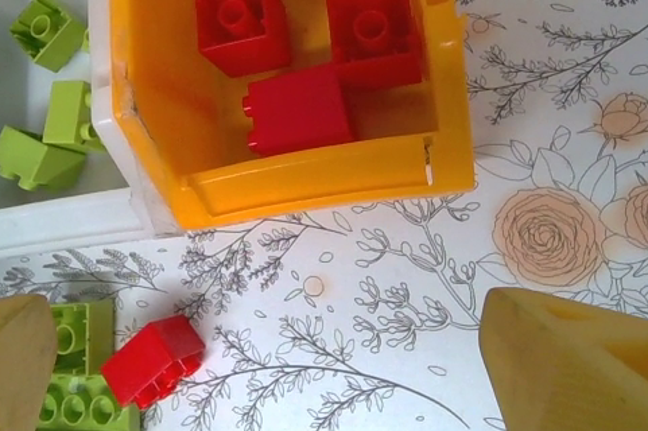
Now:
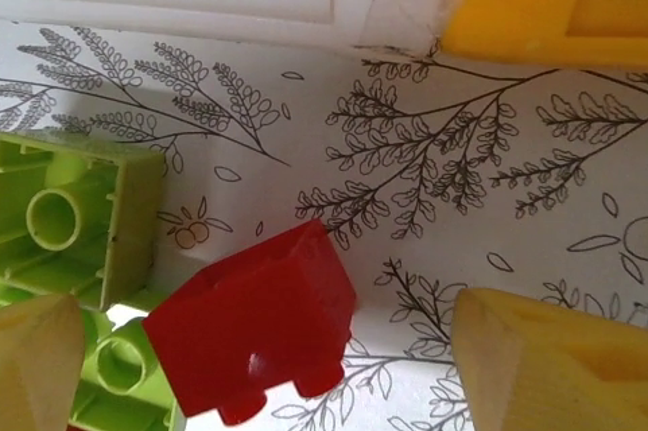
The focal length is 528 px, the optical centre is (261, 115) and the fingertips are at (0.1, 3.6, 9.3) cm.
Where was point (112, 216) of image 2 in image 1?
[86, 329]
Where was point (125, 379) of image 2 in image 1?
[106, 418]
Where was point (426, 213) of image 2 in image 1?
[226, 299]
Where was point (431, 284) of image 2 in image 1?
[236, 333]
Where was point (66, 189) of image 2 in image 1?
[68, 324]
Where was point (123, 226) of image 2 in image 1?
[92, 334]
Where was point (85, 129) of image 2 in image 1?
[77, 298]
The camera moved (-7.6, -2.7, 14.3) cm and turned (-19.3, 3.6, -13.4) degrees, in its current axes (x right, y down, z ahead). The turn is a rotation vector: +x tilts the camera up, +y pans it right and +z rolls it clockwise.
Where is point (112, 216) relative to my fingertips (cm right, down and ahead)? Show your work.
In image 1: (86, 329)
Lens distortion: small
Corrected for the turn = (86, 329) rotated by (19.3, -3.6, 13.4) degrees = (37, 97)
Parallax in y = 97 − 216 = -119 px
Pixels from centre = 97 − 115 = -18 px
Depth = (focal length × move down − pixels from centre × move ahead) ÷ parallax = (528 × (-2.7) − (-18) × 14.3) ÷ (-119) = (-1425.6 − (-257.4)) ÷ (-119) = -1168.2 ÷ (-119) = 9.8 cm
Right of the camera = (x − centre x) × depth ÷ focal length = (112 − 261) × 9.8 ÷ 528 = -2.8 cm
Down from the camera = (y − centre y) × depth ÷ focal length = (216 − 115) × 9.8 ÷ 528 = 1.9 cm
Offset = (right, down, depth) − fingertips = (-2.8, 1.9, 9.8) − (0.1, 3.6, 9.3) = (-2.9, -1.7, 0.5) cm
Would closing now pinch that exact spot? maybe
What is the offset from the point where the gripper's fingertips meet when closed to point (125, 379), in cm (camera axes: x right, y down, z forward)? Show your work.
In image 1: (106, 418)
Lens distortion: small
Corrected for the turn = (106, 418) rotated by (19.3, -3.6, 13.4) degrees = (47, 177)
Parallax in y = 177 − 379 = -202 px
Pixels from centre = 177 − 115 = 62 px
Depth = (focal length × move down − pixels from centre × move ahead) ÷ parallax = (528 × (-2.7) − 62 × 14.3) ÷ (-202) = (-1425.6 − 886.6) ÷ (-202) = -2312.2 ÷ (-202) = 11.4 cm
Right of the camera = (x − centre x) × depth ÷ focal length = (125 − 261) × 11.4 ÷ 528 = -2.9 cm
Down from the camera = (y − centre y) × depth ÷ focal length = (379 − 115) × 11.4 ÷ 528 = 5.7 cm
Offset = (right, down, depth) − fingertips = (-2.9, 5.7, 11.4) − (0.1, 3.6, 9.3) = (-3.0, 2.1, 2.1) cm
Would closing now pinch that exact spot? no
